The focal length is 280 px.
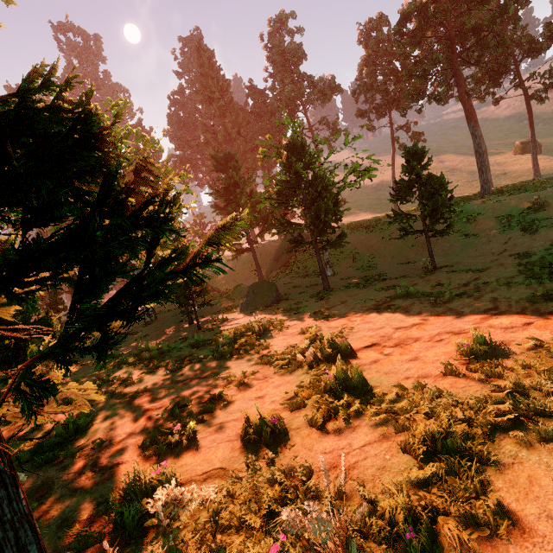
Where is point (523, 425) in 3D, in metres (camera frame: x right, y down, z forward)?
(2.66, 1.61, 2.98)

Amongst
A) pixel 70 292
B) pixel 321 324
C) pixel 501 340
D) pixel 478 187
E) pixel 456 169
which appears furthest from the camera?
pixel 456 169

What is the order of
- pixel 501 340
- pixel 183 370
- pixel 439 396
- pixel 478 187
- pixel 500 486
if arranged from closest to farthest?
pixel 500 486
pixel 439 396
pixel 501 340
pixel 183 370
pixel 478 187

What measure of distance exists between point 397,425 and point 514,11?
4937 centimetres

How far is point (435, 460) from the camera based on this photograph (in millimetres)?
2867

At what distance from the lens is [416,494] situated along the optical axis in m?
2.42

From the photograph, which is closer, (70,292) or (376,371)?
(376,371)

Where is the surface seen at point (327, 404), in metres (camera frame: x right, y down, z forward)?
(0.81, 2.03, 4.37)

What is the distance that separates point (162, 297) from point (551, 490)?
3.40m

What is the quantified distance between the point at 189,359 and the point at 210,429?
430cm

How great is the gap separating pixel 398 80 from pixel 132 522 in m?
43.6

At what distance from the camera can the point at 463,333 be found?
5.67 meters

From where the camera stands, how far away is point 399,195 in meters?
13.6

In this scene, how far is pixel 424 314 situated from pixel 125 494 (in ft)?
24.1

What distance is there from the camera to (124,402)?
6.71m

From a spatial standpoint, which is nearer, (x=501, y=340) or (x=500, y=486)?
(x=500, y=486)

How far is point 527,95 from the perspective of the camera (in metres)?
32.8

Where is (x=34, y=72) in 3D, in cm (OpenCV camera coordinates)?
(-170, -144, 194)

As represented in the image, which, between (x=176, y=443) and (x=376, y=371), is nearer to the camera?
(x=176, y=443)

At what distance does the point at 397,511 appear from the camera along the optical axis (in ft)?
7.65

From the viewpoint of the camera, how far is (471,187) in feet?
137

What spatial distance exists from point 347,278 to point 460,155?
6034cm

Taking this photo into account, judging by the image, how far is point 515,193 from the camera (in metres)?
19.0
